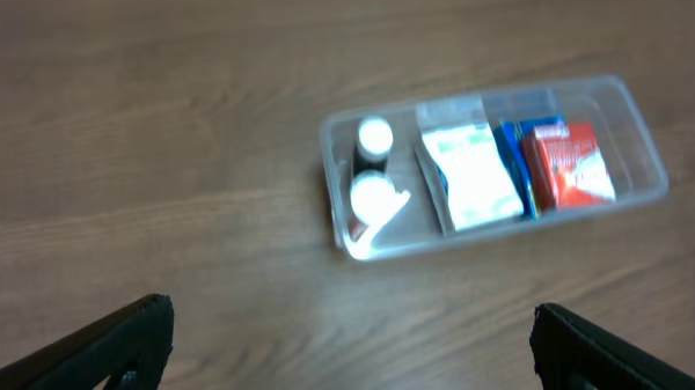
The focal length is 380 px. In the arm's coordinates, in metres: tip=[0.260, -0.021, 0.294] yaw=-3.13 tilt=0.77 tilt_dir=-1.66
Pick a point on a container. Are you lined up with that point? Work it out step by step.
Container: at (593, 100)
Going straight down, the gripper lands at: (319, 306)
Error right in the image ≈ 0.282 m
Error up in the image ≈ 0.212 m
Image right, in the arm's axes = (cos(yaw), sin(yaw)) = (cos(-3.13), sin(-3.13)) = (-1.000, -0.012)
Image up, in the arm's axes = (-sin(yaw), cos(yaw)) = (0.012, -1.000)
Move = error right · image right + error up · image up = 0.282 · (-1.000, -0.012) + 0.212 · (0.012, -1.000) = (-0.279, -0.215) m
Goal = tip + move = (0.260, -0.021) + (-0.279, -0.215) = (-0.019, -0.236) m
Distance to move = √((-0.279)² + (-0.215)²) = 0.352 m
Lined up (within 0.02 m)? 0.352 ≥ 0.02, so no
